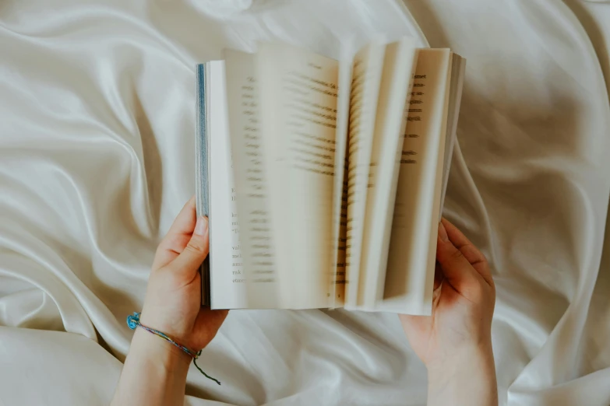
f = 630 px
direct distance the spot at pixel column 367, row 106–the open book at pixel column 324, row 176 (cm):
6.5
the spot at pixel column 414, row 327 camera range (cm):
63.7
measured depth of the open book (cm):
50.5
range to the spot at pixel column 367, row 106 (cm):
48.7
